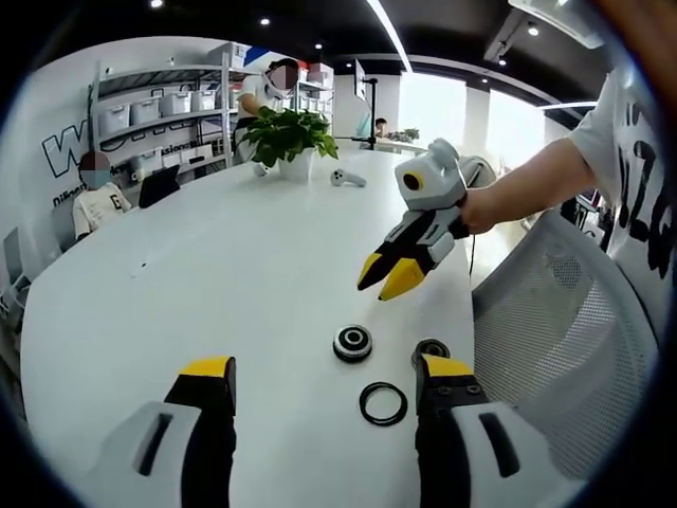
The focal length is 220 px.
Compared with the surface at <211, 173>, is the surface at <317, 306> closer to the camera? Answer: yes
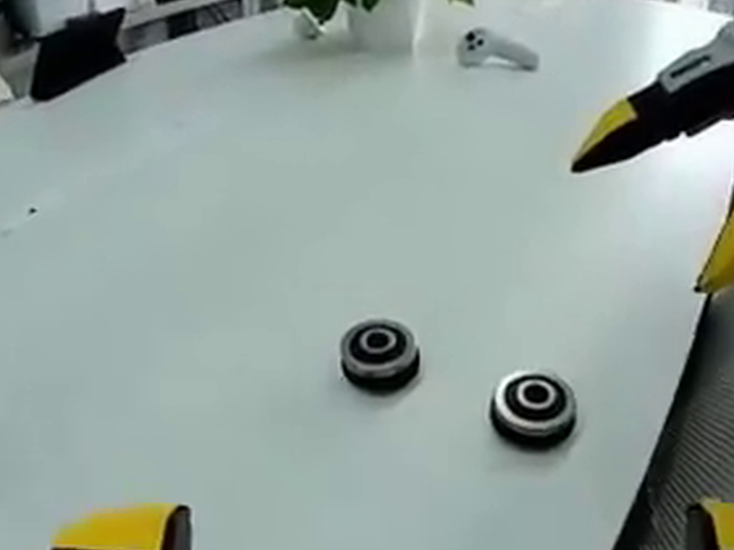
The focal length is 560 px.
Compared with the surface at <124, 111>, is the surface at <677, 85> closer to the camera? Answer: yes
